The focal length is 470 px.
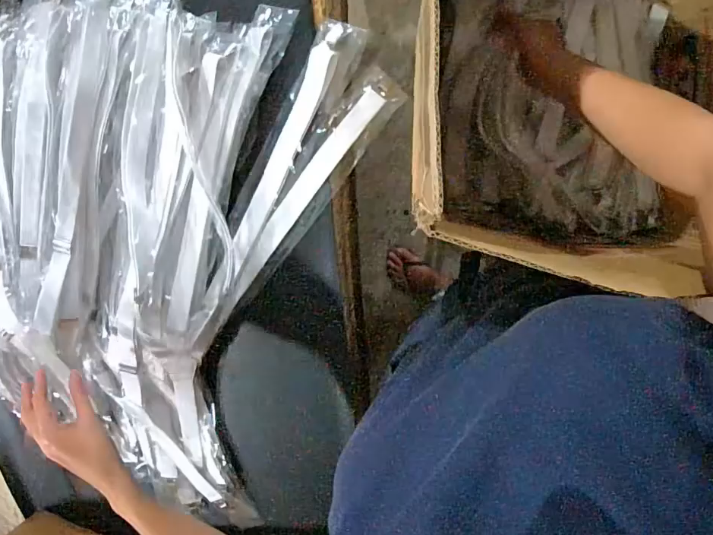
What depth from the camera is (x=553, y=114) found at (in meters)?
0.543

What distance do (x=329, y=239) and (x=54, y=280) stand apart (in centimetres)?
33.6

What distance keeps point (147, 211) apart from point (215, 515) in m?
0.466

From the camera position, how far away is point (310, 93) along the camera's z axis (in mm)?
489

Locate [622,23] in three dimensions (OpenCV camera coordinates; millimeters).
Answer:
(345, -316, 477)

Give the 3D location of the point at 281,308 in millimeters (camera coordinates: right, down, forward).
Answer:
(-90, 49, 555)

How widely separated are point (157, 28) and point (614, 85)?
1.599 feet

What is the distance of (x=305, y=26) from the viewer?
485 mm

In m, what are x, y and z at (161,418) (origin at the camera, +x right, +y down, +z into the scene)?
(-0.272, 0.213, 0.582)

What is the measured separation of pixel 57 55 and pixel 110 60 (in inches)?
2.91

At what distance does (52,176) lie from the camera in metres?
0.450

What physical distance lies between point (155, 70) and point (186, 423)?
1.468 ft

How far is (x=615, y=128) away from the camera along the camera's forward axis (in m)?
0.326

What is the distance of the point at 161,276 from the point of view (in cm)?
51.8

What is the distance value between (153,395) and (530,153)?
591mm

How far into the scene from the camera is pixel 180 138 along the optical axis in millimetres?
488

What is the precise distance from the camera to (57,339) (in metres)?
0.486

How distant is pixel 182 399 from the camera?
0.568 metres
